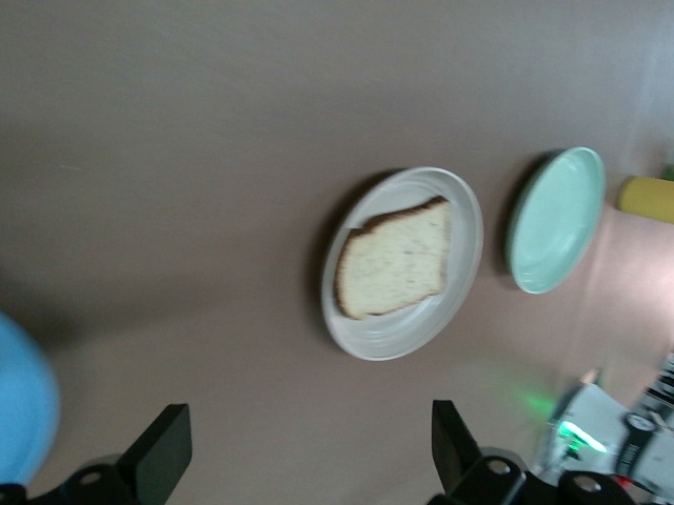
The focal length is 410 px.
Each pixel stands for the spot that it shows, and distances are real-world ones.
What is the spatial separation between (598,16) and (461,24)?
229 mm

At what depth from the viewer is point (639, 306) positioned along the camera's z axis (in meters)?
0.924

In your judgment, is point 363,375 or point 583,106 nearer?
point 363,375

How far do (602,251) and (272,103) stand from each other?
657mm

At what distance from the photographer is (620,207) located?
671 millimetres

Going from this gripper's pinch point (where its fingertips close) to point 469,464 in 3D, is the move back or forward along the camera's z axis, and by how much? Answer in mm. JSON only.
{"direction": "back", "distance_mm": 52}

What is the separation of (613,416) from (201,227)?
2.893ft

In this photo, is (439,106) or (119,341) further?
(439,106)

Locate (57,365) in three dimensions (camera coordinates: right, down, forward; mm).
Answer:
(-187, 72, 267)

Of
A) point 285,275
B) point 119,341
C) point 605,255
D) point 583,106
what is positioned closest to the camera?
point 119,341

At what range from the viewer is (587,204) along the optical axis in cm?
57.0

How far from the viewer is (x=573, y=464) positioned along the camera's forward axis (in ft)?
2.769

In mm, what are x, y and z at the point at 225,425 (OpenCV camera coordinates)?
(-103, 152, 366)

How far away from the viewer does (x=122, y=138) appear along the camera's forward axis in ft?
0.808

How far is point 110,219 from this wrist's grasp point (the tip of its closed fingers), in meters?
0.186

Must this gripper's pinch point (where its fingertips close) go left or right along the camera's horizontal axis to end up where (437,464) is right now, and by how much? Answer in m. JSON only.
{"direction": "right", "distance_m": 0.044}

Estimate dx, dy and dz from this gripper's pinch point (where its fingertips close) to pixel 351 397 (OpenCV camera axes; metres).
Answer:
(0.022, 0.093, 0.287)

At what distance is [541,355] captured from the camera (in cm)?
70.2

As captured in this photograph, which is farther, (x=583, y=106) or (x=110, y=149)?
(x=583, y=106)

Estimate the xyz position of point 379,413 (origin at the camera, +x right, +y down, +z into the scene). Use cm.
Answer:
(4.8, 19.1, 49.4)

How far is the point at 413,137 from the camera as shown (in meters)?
0.374

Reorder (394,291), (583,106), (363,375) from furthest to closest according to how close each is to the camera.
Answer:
1. (583,106)
2. (363,375)
3. (394,291)

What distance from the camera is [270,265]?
33.5 centimetres

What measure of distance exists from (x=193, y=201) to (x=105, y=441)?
194 millimetres

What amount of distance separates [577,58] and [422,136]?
9.91 inches

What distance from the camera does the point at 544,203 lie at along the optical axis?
0.532m

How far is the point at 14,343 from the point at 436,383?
1.494 ft
